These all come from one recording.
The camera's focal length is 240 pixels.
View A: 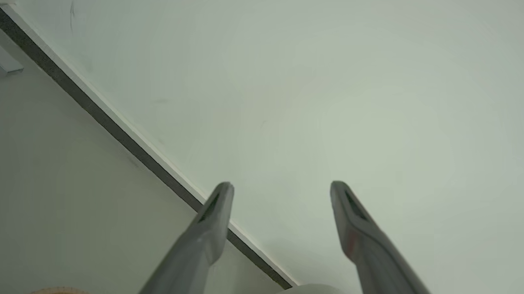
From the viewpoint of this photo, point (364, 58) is 50.5cm away.
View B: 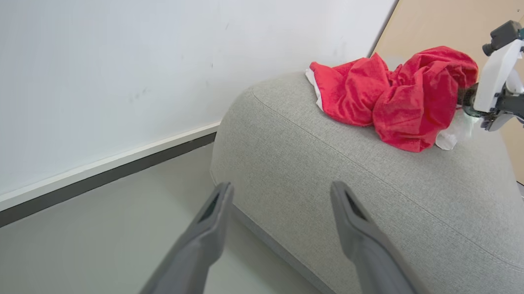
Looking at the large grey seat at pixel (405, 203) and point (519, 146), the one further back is point (519, 146).
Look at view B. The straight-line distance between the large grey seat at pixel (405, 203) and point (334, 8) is 81.3cm.
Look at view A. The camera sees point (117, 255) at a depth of 49.7cm.
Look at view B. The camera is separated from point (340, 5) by 89.3cm.
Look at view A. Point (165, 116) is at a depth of 61.7cm.
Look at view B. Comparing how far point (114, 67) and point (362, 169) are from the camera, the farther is point (114, 67).
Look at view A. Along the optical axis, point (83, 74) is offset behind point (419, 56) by 8.4cm.
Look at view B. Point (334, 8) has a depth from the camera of 86.6cm.
